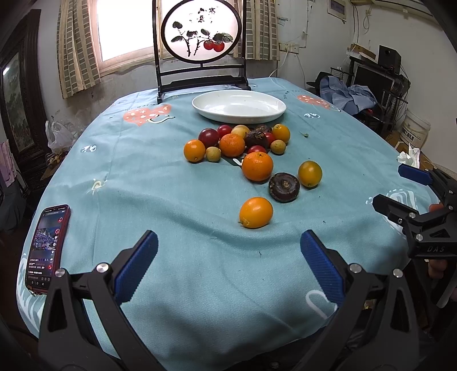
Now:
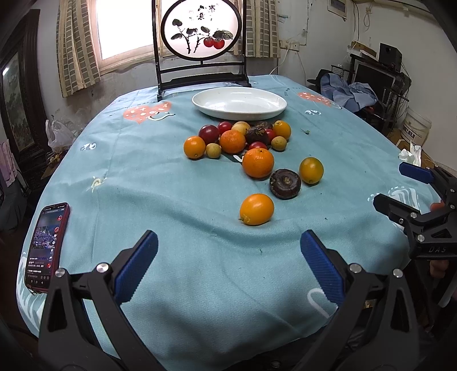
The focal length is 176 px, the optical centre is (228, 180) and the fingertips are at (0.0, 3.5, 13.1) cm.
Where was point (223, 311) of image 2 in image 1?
[223, 312]
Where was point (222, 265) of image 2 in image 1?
[222, 267]
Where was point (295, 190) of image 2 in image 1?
[293, 194]
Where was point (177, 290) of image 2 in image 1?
[178, 291]
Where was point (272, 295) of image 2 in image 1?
[271, 297]
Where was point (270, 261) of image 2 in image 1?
[269, 263]
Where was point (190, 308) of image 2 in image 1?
[190, 309]
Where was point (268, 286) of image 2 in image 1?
[267, 288]
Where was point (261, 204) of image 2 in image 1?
[260, 208]
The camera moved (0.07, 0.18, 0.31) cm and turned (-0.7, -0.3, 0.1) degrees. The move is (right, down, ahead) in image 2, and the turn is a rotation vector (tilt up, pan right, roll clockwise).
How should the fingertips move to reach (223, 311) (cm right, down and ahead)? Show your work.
In image 1: (223, 312)
Lens distortion: too large to triangulate
Depth ≈ 11.5 cm
Right of the camera ≈ -0.4 cm
Down from the camera ≈ 10.7 cm
From the fingertips = (right, down, depth) − fingertips = (-0.4, 10.7, 11.5) − (0.0, 3.5, 13.1) = (-0.4, 7.2, -1.6) cm
Between the fingers? no
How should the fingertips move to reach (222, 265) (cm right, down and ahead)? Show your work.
In image 1: (222, 267)
Lens distortion: small
Without the rotation = (222, 267) rotated by (0.7, 0.3, -0.1) degrees = (223, 264)
Disparity in x = 223 − 222 = 1 px, too small to triangulate
Depth ≈ 15.4 cm
Right of the camera ≈ -0.6 cm
Down from the camera ≈ 8.0 cm
From the fingertips = (right, down, depth) − fingertips = (-0.6, 8.0, 15.4) − (0.0, 3.5, 13.1) = (-0.6, 4.5, 2.3) cm
Between the fingers? no
